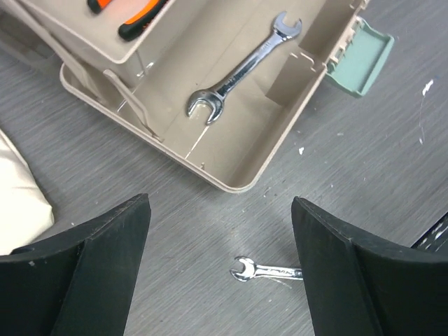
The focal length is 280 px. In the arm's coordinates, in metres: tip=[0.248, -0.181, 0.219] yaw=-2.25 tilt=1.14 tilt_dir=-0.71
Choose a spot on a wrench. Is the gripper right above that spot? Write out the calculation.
Wrench: at (212, 97)
Spot straight below the gripper: (207, 224)
Gap right in the image ≈ 0.001 m
Gap up in the image ≈ 0.166 m
Image right, in the arm's axes = (cos(yaw), sin(yaw)) = (cos(-2.25), sin(-2.25)) = (-0.628, -0.778)
Image up, in the arm's axes = (-sin(yaw), cos(yaw)) = (0.778, -0.628)
Move = gap right × image right + gap up × image up = 0.001 × (-0.628, -0.778) + 0.166 × (0.778, -0.628) = (0.129, -0.105) m
Goal = tip + move = (0.248, -0.181) + (0.129, -0.105) = (0.377, -0.286) m
Distance to move = √(0.129² + (-0.105)²) = 0.166 m
Lined up (within 0.02 m)? 0.166 ≥ 0.02, so no
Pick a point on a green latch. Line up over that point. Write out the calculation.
Green latch: at (357, 69)
Spot straight below the gripper: (207, 224)
Gap right in the image ≈ 0.159 m
Gap up in the image ≈ 0.166 m
Image right, in the arm's axes = (cos(yaw), sin(yaw)) = (cos(-2.25), sin(-2.25)) = (-0.628, -0.778)
Image up, in the arm's axes = (-sin(yaw), cos(yaw)) = (0.778, -0.628)
Move = gap right × image right + gap up × image up = 0.159 × (-0.628, -0.778) + 0.166 × (0.778, -0.628) = (0.029, -0.228) m
Goal = tip + move = (0.248, -0.181) + (0.029, -0.228) = (0.277, -0.409) m
Distance to move = √(0.029² + (-0.228)²) = 0.230 m
Lined up before moving (within 0.02 m)? 0.230 ≥ 0.02, so no
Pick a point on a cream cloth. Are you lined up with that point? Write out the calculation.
Cream cloth: at (25, 210)
Spot straight below the gripper: (207, 224)
Gap right in the image ≈ -0.200 m
Gap up in the image ≈ 0.008 m
Image right, in the arm's axes = (cos(yaw), sin(yaw)) = (cos(-2.25), sin(-2.25)) = (-0.628, -0.778)
Image up, in the arm's axes = (-sin(yaw), cos(yaw)) = (0.778, -0.628)
Move = gap right × image right + gap up × image up = -0.200 × (-0.628, -0.778) + 0.008 × (0.778, -0.628) = (0.132, 0.151) m
Goal = tip + move = (0.248, -0.181) + (0.132, 0.151) = (0.380, -0.030) m
Distance to move = √(0.132² + 0.151²) = 0.201 m
Lined up (within 0.02 m)? 0.201 ≥ 0.02, so no
